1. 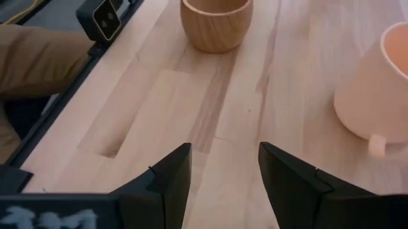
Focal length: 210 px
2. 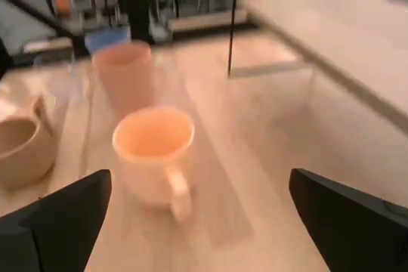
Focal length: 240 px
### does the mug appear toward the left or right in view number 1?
Right.

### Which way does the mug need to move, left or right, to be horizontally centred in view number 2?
Right.

